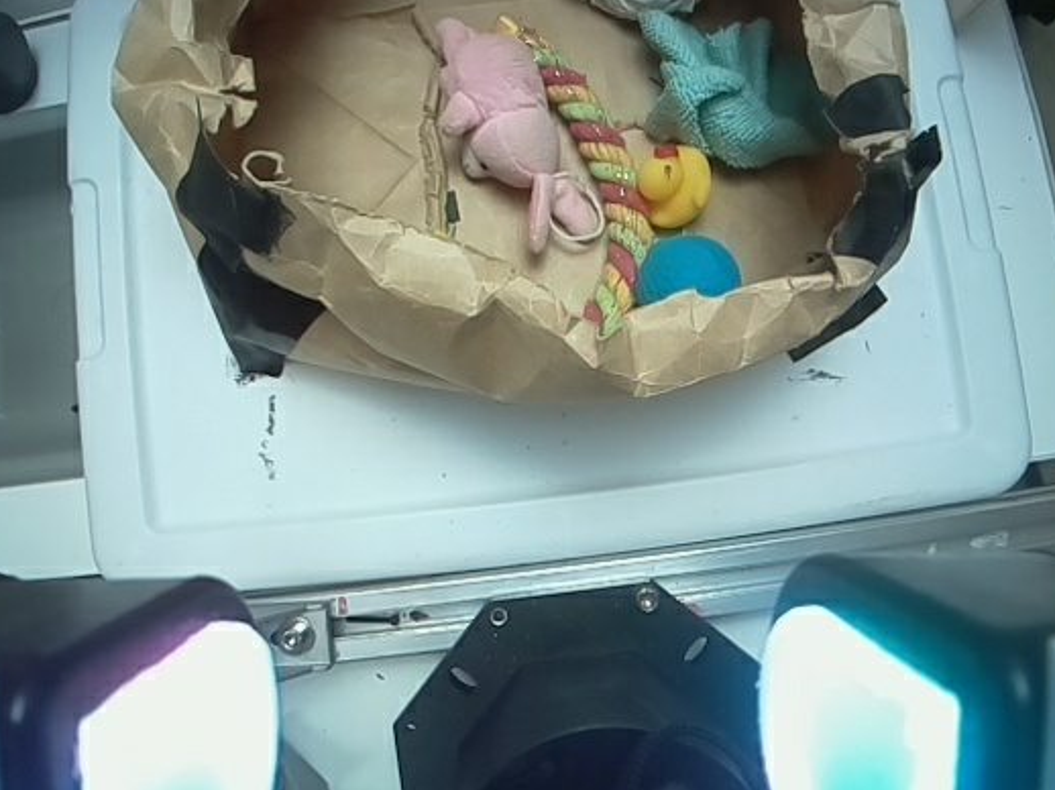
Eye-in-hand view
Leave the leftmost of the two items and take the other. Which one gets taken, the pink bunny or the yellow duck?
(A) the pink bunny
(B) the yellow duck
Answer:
(B)
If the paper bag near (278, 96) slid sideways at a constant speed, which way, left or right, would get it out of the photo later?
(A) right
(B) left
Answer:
(A)
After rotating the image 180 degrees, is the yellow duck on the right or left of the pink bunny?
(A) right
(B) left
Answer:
(B)
